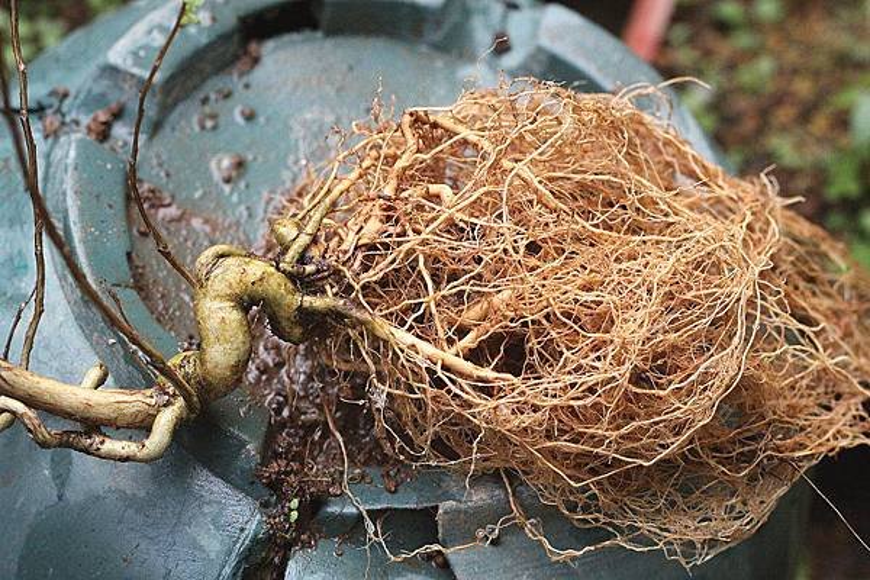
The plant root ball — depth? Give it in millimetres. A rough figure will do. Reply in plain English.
Close to 777 millimetres.
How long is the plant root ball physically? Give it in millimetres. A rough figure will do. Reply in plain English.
Around 290 millimetres long.
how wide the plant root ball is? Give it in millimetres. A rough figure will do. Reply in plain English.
My estimate is 178 millimetres.
